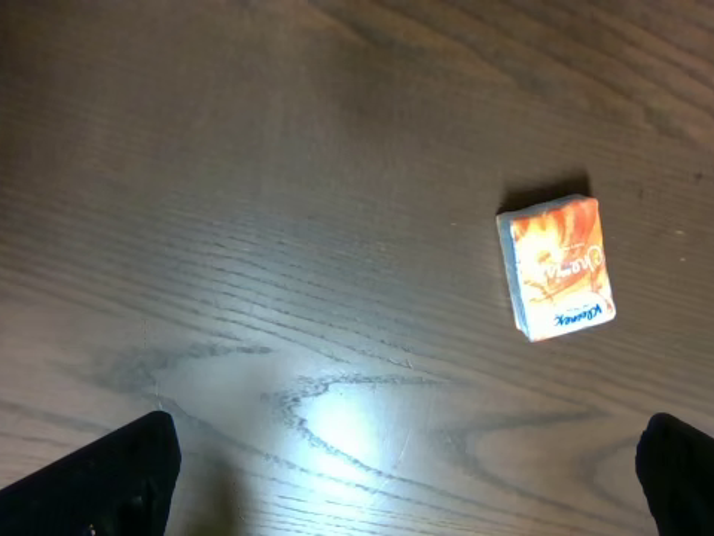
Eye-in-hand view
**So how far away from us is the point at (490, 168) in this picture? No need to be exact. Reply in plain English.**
Along the camera's viewing axis, the point at (490, 168) is 11 in out.

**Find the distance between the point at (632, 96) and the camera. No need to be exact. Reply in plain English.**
The point at (632, 96) lies at roughly 10 in from the camera.

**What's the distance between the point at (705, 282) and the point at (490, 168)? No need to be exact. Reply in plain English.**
The segment joining the point at (705, 282) and the point at (490, 168) has a length of 6 in.

